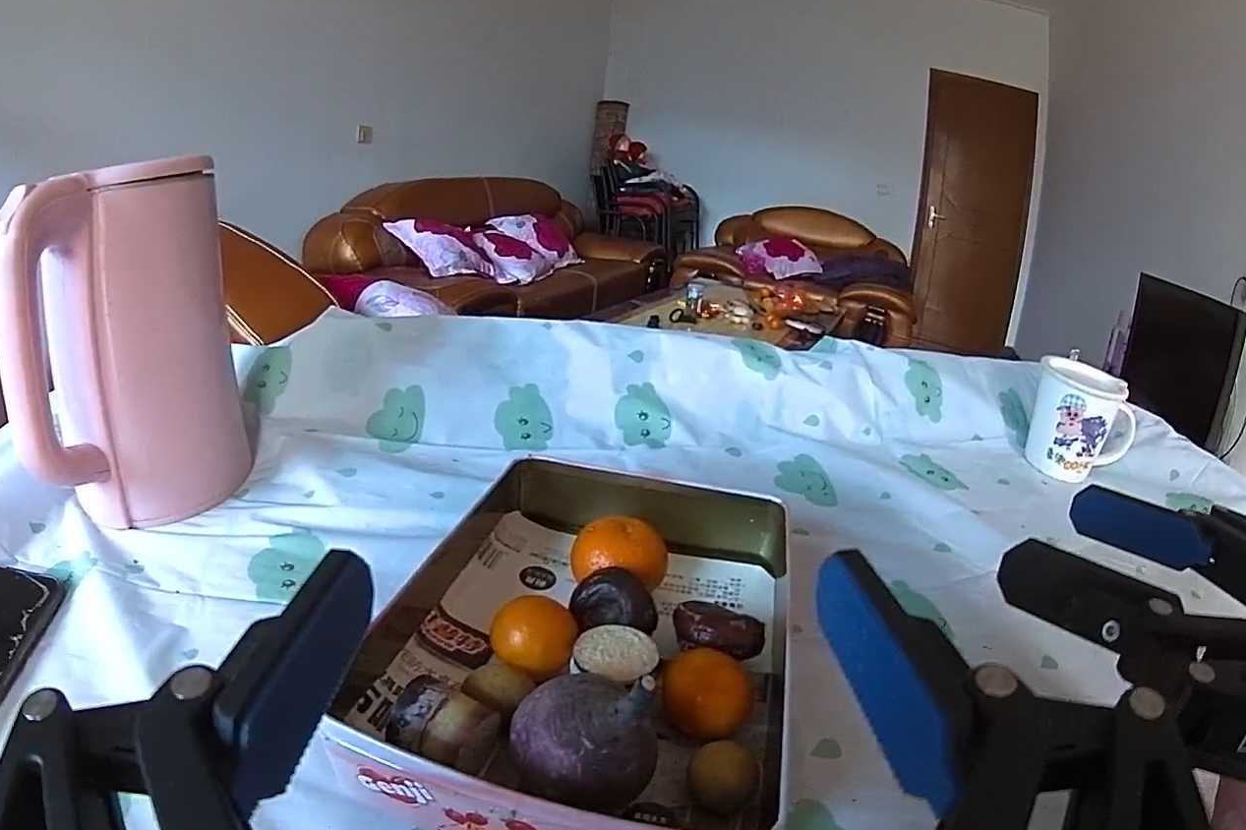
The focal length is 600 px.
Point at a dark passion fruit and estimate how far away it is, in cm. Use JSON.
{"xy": [615, 601], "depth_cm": 24.5}
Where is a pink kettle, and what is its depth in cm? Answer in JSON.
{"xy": [129, 347], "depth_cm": 26.1}
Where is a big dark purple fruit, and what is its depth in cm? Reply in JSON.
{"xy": [585, 738], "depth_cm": 16.1}
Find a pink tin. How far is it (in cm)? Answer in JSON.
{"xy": [531, 829], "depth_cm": 13.8}
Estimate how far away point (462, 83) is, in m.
3.153
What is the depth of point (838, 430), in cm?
48.4
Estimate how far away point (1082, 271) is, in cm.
257.6
